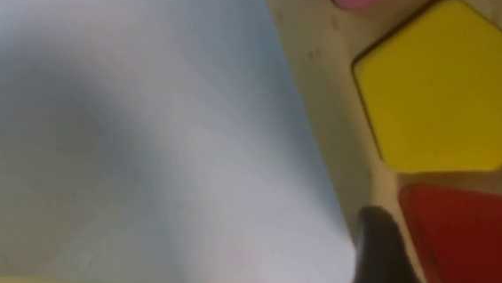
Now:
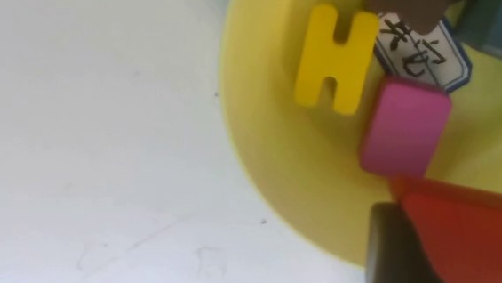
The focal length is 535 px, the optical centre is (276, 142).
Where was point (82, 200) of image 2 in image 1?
out of view
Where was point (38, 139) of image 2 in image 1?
out of view
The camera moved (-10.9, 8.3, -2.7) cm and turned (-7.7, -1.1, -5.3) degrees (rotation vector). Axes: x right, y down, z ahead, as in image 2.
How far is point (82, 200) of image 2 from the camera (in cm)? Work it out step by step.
In image 1: out of view, so can't triangulate
Depth by eye ≈ 21.5 cm
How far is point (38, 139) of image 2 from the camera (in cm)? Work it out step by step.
In image 1: out of view, so can't triangulate
Depth by eye ≈ 20.8 cm
